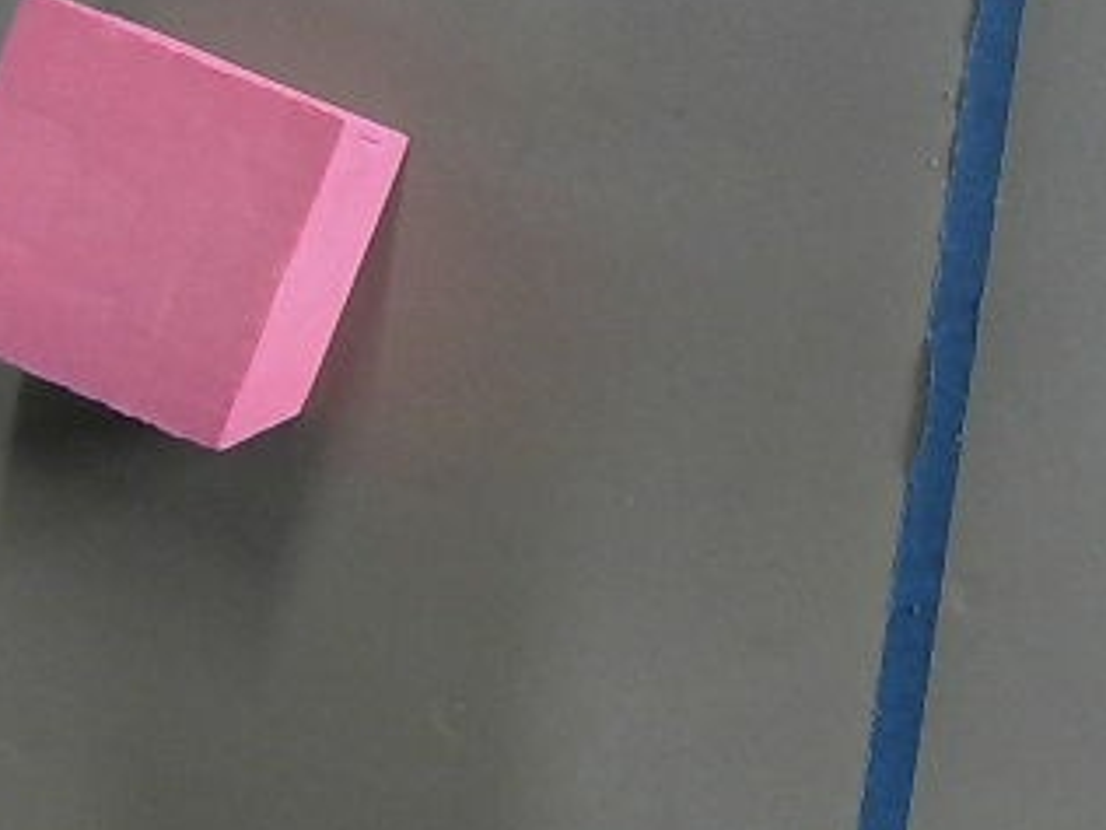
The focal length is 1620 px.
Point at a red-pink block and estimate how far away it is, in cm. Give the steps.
Position in the image: (155, 225)
Opposite edges: (87, 395), (220, 60)
Apparent size = √((220 - 87)² + (395 - 60)²) = 360 px
Actual size ≈ 6.1 cm
Depth = focal length × actual size / apparent size = 1620 × 6.1 / 360 = 27.4 cm
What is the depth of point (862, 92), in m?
0.330
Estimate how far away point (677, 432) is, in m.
0.334
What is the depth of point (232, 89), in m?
0.273
